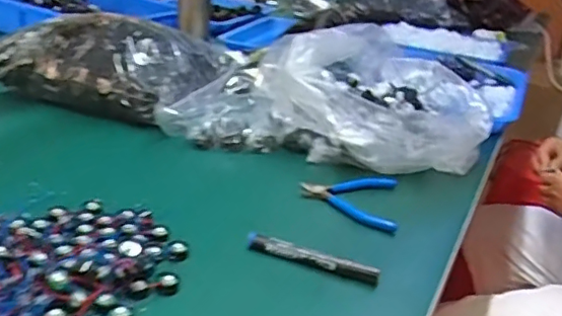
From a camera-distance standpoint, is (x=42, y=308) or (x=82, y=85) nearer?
(x=42, y=308)

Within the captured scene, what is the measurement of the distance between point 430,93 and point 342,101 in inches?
9.60

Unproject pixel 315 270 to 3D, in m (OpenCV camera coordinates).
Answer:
(0.034, 0.109, 0.556)

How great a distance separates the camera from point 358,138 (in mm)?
736

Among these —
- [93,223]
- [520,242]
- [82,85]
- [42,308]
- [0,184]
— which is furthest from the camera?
[520,242]

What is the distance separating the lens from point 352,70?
928 millimetres

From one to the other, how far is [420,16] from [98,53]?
1.14 m

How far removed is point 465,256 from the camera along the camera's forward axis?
1285 millimetres

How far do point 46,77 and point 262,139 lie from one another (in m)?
0.33

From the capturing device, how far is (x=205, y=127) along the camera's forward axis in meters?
0.79

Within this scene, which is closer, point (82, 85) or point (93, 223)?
point (93, 223)

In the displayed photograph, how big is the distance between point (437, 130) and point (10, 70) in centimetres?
62.7

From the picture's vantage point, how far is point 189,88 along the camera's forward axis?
845 millimetres

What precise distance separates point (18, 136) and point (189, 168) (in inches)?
9.43

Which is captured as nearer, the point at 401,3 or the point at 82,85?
the point at 82,85

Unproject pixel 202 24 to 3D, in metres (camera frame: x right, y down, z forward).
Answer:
(-0.157, -0.267, 1.157)

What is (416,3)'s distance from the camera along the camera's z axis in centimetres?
184.5

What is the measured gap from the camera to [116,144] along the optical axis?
0.81 metres

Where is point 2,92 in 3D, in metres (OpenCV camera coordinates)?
(-0.423, -0.099, 0.880)

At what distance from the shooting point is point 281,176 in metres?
0.79

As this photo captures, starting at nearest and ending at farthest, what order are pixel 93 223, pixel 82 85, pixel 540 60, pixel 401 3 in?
pixel 93 223
pixel 82 85
pixel 401 3
pixel 540 60

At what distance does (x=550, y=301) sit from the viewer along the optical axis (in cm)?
92.2

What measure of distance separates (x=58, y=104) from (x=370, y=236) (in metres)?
0.51
